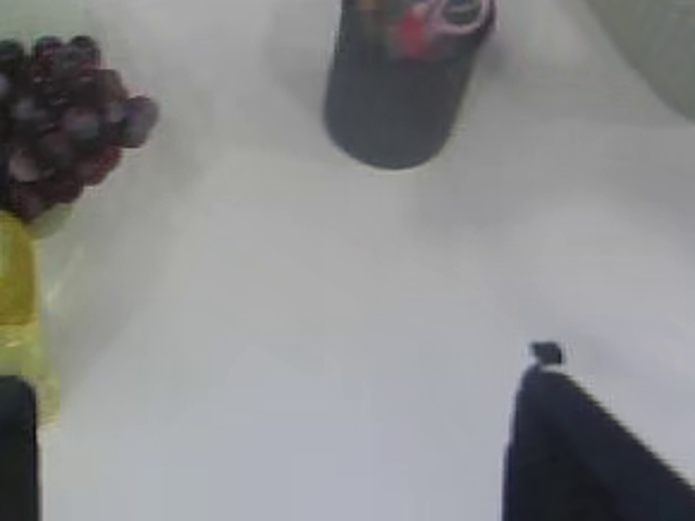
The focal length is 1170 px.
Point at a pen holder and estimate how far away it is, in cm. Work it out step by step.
Location: (390, 106)
Edges: (334, 59), (461, 99)
Size in pixels = sqrt((461 - 334)^2 + (99 - 59)^2) = 133 px
True size ≈ 7.4 cm
Distance from the camera = focal length * true size / size in pixels = 1170 * 7.4 / 133 = 65.1 cm
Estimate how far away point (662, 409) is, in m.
0.61
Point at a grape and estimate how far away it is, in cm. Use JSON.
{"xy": [142, 111], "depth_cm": 61.3}
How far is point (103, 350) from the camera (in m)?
0.62
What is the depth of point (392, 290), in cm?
64.5
